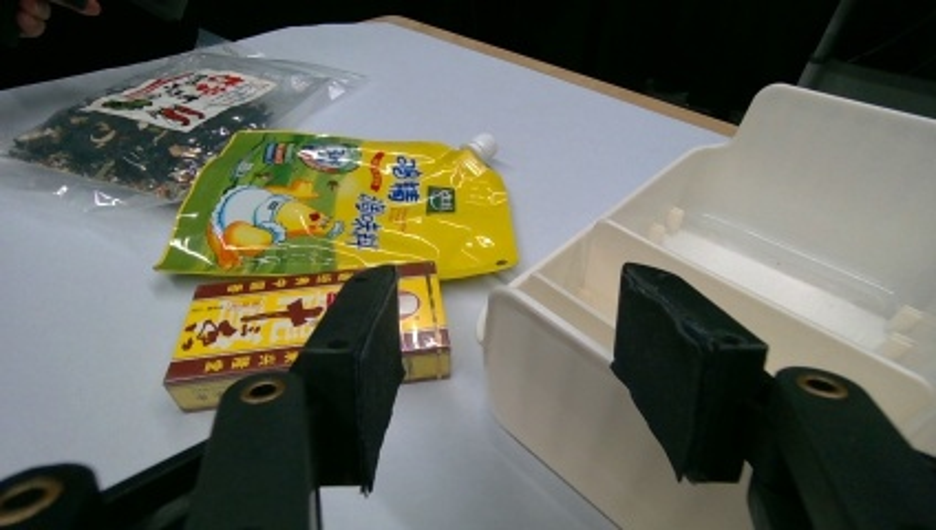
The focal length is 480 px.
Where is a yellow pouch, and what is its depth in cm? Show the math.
Position in the image: (307, 204)
Edges: (183, 201), (507, 208)
Span in the image = √((507 − 183)² + (208 − 201)²) = 324 px
Actual span ≈ 20.1 cm
Depth = focal length × actual span / span in the image = 480 × 20.1 / 324 = 29.8 cm
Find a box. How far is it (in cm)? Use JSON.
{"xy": [254, 314], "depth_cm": 22.4}
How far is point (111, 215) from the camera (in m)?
0.315
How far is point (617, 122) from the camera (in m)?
0.431
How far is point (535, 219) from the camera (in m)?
0.321
